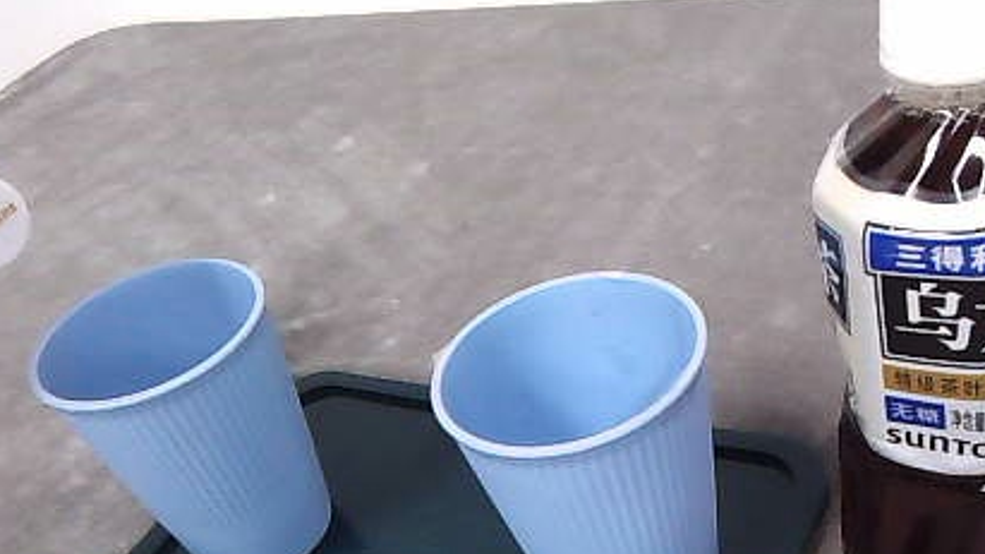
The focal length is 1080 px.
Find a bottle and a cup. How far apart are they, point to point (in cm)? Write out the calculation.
Bottle: at (955, 190), depth ~ 22.0 cm
Cup: at (130, 336), depth ~ 41.2 cm
Gap across the image ~ 24.6 cm
Depth gap = 41.2 - 22.0 = 19.2 cm
Distance = sqrt(gap across the image**2 + depth gap**2) = sqrt(24.6**2 + 19.2**2) = 31.2 cm
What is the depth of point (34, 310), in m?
0.642
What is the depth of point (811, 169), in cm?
56.0
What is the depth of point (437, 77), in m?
0.751
